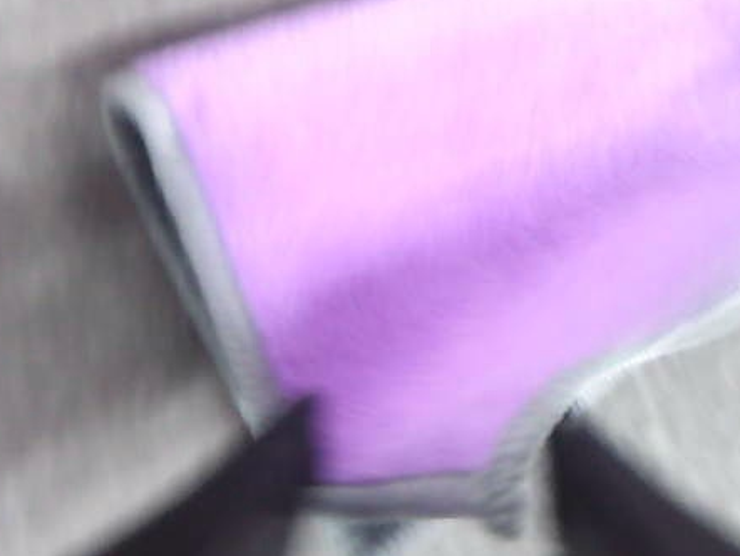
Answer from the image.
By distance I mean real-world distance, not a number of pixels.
Distance from the point at (178, 119) to the point at (134, 499)? Tell me briefly.
Just about 7.6cm.
Compute the depth of the point at (178, 119) in camera coordinates. Tell me briefly.
14.4cm from the camera.
Can you tell how far the point at (544, 380) is from the camera? Tell me briefly.
Approximately 19.5cm.
Does the point at (15, 458) lie beyond 8cm of the camera?
Yes
Out of the point at (243, 471) and the point at (298, 121), which is closer in? Tell me briefly.
The nearer one is the point at (243, 471).
Quick one: depth of the point at (268, 2)? Tell me briefly.
About 16.8cm from the camera.
